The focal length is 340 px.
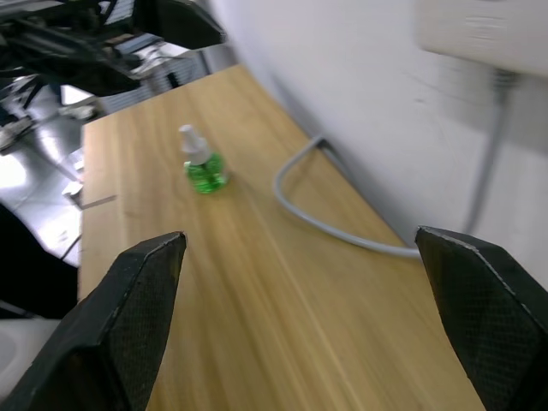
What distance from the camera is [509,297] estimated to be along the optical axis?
0.06m

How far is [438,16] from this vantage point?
0.15 metres

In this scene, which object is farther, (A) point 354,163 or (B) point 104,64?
(A) point 354,163

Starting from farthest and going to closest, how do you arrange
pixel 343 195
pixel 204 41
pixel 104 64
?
pixel 343 195 → pixel 204 41 → pixel 104 64

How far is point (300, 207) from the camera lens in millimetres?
346

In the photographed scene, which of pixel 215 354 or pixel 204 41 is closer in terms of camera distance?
pixel 204 41

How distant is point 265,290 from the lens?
291 millimetres

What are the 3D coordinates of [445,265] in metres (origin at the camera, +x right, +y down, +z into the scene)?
(0.044, 0.016, 0.086)

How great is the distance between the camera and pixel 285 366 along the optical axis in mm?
247

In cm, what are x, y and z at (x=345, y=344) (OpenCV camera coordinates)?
(5.3, 10.4, 24.9)

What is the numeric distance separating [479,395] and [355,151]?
1.067ft

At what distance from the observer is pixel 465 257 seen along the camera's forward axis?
7.7cm

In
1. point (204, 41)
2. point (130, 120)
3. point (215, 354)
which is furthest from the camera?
point (130, 120)

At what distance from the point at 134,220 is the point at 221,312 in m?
0.17

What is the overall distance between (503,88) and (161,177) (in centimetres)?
36.8

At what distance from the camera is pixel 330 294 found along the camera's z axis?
0.910 ft

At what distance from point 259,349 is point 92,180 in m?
0.34

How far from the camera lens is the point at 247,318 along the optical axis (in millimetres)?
278

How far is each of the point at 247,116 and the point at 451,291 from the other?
433mm

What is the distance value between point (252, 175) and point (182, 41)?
0.20 meters

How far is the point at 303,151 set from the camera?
1.292 feet

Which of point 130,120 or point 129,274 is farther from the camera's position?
point 130,120

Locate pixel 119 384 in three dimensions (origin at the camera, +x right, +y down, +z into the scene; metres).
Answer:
(-0.029, 0.033, 0.061)
